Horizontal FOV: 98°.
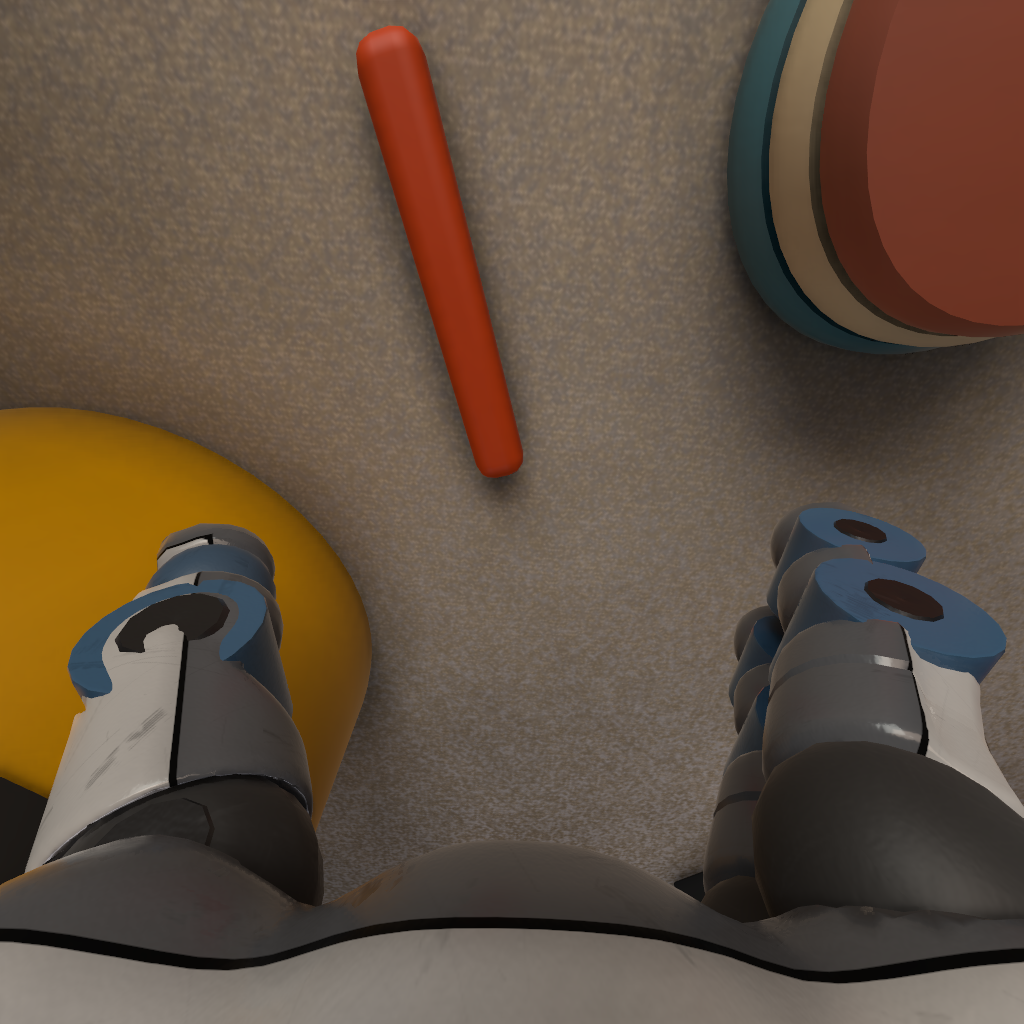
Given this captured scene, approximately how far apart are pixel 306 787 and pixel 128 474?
0.168 meters

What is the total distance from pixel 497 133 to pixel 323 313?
9.2 cm

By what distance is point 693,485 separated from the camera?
0.213 metres

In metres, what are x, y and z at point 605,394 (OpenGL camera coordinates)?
(0.041, 0.052, -0.193)

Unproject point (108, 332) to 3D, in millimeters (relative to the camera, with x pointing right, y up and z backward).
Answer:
(-168, 75, -184)

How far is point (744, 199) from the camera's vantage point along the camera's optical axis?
5.90 inches

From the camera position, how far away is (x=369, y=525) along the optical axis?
22.5cm

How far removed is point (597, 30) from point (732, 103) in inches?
1.98

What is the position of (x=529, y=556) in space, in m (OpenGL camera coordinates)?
(0.009, -0.024, -0.233)

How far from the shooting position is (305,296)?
0.177m

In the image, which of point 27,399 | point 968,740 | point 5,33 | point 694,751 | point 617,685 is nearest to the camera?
point 968,740

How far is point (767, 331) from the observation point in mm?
181

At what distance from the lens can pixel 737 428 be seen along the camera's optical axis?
0.200 metres

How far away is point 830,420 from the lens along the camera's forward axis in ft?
0.649

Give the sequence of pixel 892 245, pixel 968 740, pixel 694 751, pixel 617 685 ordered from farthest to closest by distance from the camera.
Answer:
pixel 694 751 > pixel 617 685 > pixel 892 245 > pixel 968 740

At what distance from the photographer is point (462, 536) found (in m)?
0.228

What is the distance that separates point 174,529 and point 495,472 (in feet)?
0.406

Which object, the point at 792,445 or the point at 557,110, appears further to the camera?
the point at 792,445

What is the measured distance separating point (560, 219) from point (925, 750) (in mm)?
180

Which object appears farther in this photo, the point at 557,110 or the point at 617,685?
the point at 617,685

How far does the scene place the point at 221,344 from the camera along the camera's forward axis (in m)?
0.185

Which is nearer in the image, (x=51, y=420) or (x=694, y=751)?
(x=51, y=420)

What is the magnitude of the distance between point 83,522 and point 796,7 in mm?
266
